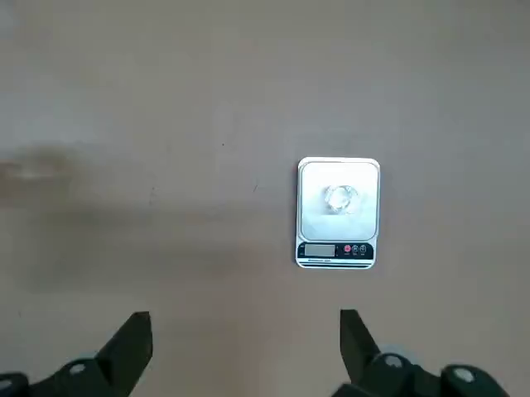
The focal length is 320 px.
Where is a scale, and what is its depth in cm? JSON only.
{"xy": [337, 214], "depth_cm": 56.6}
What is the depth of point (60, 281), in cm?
61.2
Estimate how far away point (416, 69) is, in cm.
57.6
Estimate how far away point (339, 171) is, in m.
0.560
